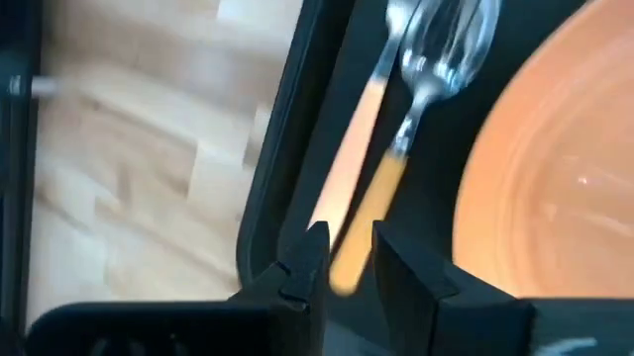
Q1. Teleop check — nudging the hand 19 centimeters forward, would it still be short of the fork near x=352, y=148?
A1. No

